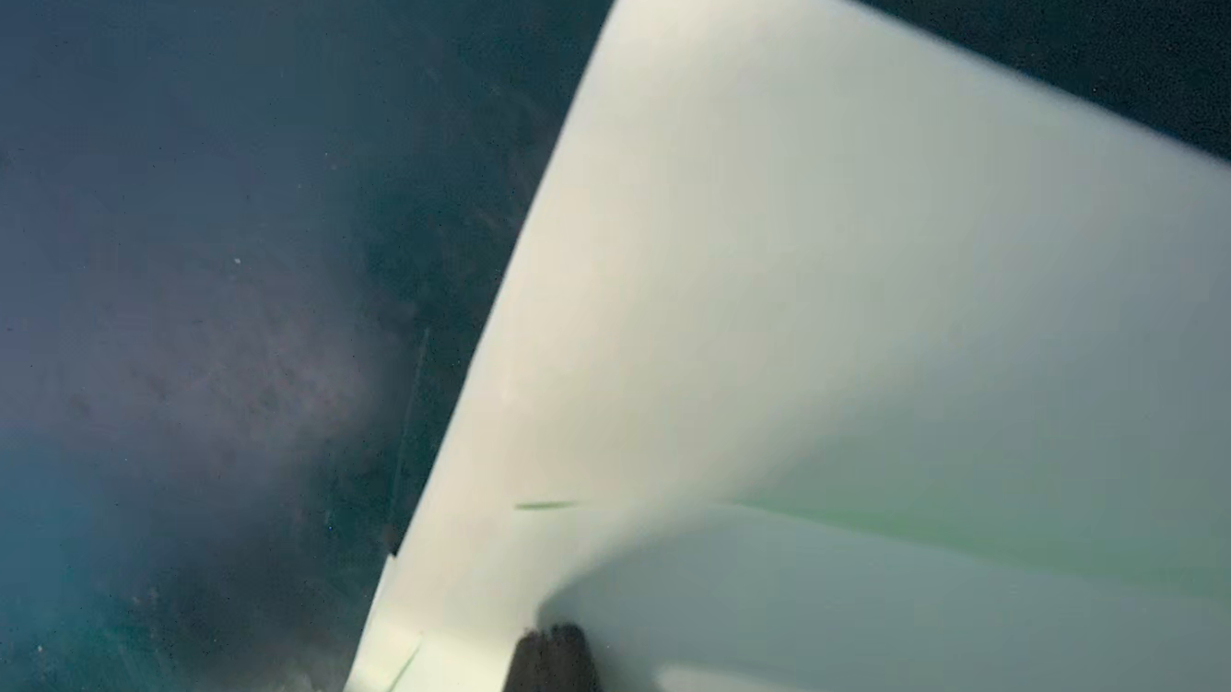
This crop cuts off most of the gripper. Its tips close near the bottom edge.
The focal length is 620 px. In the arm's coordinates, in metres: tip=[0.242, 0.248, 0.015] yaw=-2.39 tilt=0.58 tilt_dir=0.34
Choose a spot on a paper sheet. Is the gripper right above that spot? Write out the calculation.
Paper sheet: at (932, 425)
Spot straight below the gripper: (546, 645)
Error right in the image ≈ 0.047 m
Error up in the image ≈ 0.047 m
Image right, in the arm's axes = (cos(yaw), sin(yaw)) = (cos(-2.39), sin(-2.39)) = (-0.731, -0.683)
Image up, in the arm's axes = (-sin(yaw), cos(yaw)) = (0.683, -0.731)
Move = error right × image right + error up × image up = 0.047 × (-0.731, -0.683) + 0.047 × (0.683, -0.731) = (-0.002, -0.066) m
Goal = tip + move = (0.242, 0.248) + (-0.002, -0.066) = (0.240, 0.182) m
Distance to move = √((-0.002)² + (-0.066)²) = 0.066 m
Lined up (within 0.02 m)? 0.066 ≥ 0.02, so no
